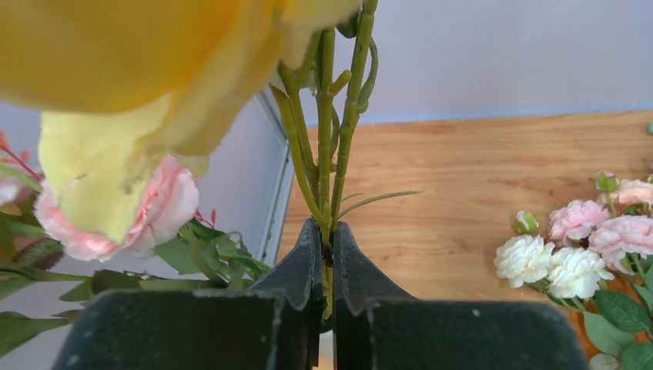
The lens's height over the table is 49.7 cm.
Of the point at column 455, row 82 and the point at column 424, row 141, the point at column 455, row 82 is higher.
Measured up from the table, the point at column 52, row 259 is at 36.2 cm.
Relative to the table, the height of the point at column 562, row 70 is 8.9 cm.
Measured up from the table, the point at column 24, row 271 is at 37.1 cm.
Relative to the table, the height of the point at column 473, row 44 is 14.8 cm.
